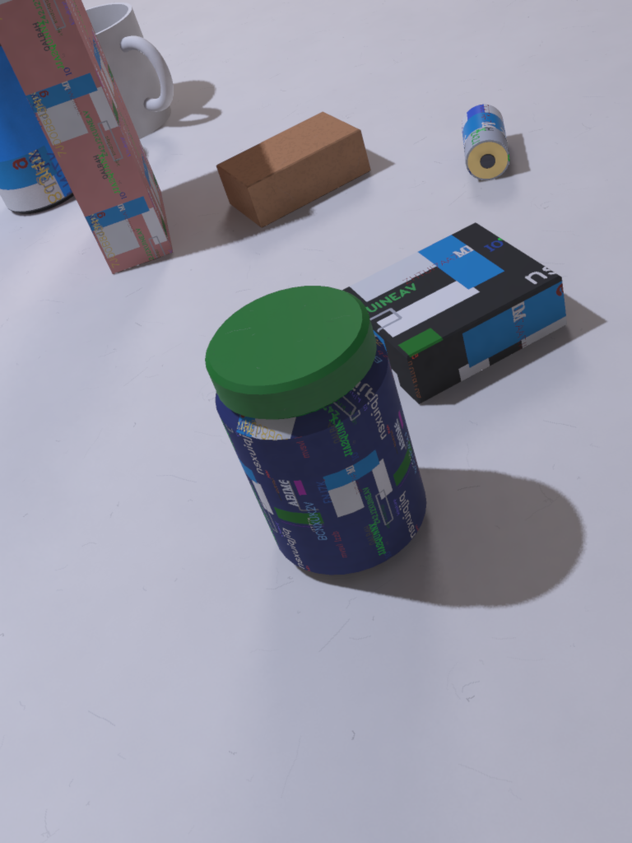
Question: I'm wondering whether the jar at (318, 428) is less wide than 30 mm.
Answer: No.

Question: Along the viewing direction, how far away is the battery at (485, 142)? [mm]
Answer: About 538 mm.

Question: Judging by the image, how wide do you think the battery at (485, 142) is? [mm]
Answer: About 26 mm.

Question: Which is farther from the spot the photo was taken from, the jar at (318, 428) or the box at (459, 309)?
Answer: The box.

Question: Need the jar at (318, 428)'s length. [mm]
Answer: About 109 mm.

